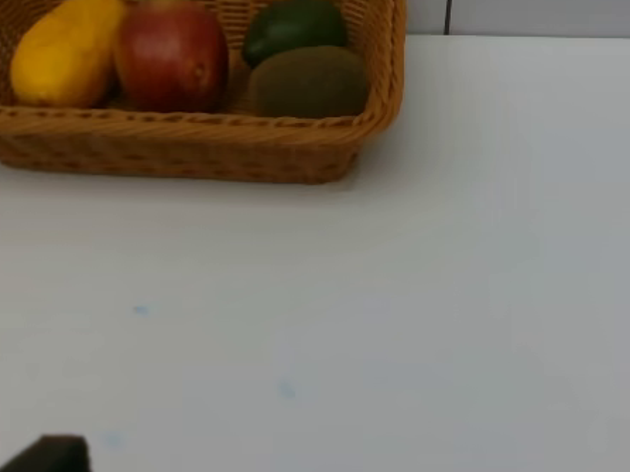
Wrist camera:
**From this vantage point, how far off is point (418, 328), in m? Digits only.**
0.47

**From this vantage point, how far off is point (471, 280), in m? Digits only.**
0.49

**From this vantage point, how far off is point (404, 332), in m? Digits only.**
0.47

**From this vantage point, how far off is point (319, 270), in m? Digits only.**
0.50

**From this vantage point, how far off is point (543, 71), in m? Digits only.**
0.64

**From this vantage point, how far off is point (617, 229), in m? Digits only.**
0.52

